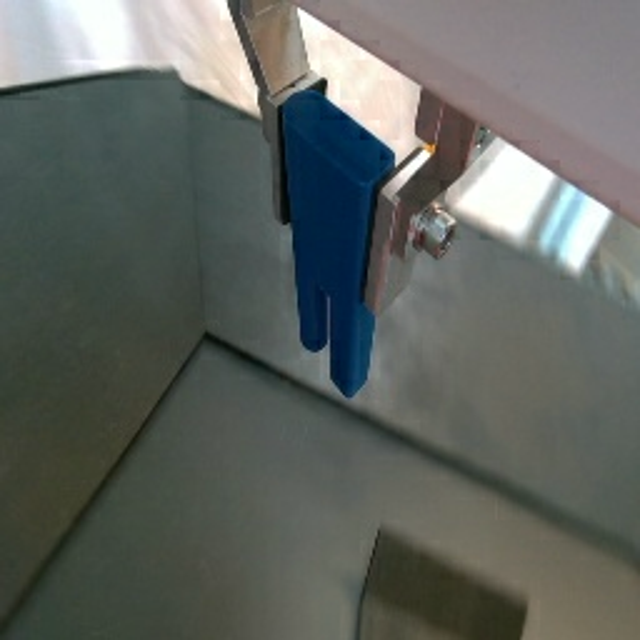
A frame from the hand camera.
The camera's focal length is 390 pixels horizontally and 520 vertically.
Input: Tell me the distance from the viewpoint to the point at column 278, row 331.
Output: 42.7 cm
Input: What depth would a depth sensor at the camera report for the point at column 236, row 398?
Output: 39.0 cm
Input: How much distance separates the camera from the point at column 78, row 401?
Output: 28.3 cm
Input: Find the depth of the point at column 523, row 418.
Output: 42.2 cm
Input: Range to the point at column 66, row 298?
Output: 28.8 cm
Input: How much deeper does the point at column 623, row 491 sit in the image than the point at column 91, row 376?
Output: 12.0 cm
